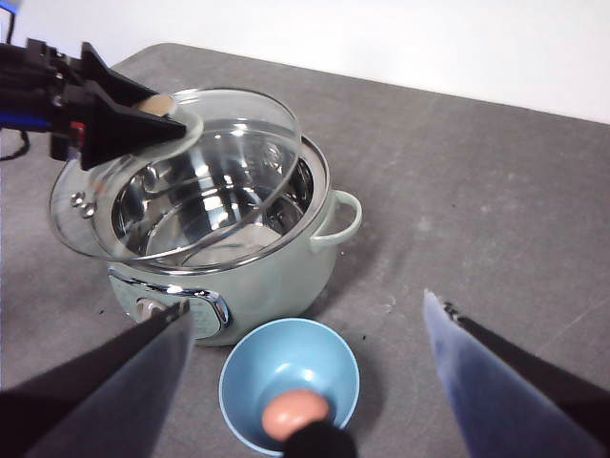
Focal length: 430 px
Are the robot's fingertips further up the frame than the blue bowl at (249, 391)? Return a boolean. true
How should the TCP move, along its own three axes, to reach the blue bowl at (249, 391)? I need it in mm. left 58mm, down 213mm, forward 202mm
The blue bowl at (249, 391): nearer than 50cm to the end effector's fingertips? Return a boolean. true
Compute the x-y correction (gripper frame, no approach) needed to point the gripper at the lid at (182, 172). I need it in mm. left 148mm, down 46mm
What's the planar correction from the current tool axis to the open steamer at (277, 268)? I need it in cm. left 3.0cm, down 9.9cm
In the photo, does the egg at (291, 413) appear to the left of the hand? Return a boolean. true
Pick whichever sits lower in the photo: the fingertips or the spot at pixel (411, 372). the spot at pixel (411, 372)
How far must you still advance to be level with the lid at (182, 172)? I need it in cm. approx. 36.6cm
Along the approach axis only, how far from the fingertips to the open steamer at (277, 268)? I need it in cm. approx. 22.6cm
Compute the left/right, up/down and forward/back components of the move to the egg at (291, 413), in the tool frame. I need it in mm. left 18mm, down 208mm, forward 170mm
